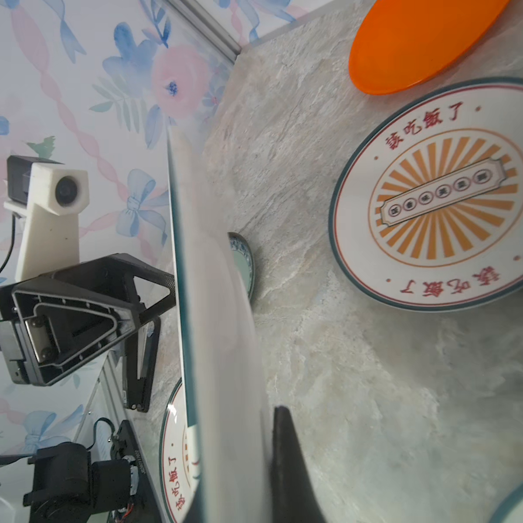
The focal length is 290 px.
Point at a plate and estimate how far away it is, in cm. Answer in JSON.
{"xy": [443, 188], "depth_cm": 24.9}
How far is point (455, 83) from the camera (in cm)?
25.0
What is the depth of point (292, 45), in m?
0.490
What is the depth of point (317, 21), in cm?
45.5
